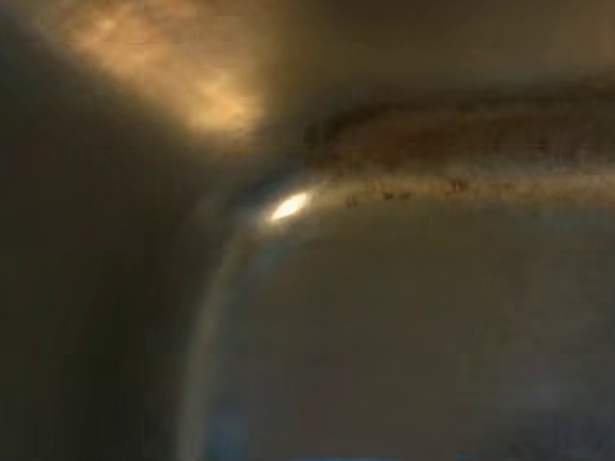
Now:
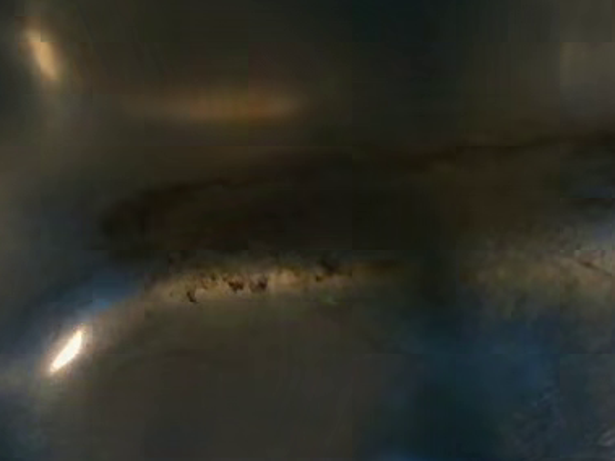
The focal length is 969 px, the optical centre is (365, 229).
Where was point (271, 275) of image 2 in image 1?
[415, 188]
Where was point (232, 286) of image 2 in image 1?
[385, 195]
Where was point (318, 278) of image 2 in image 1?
[448, 193]
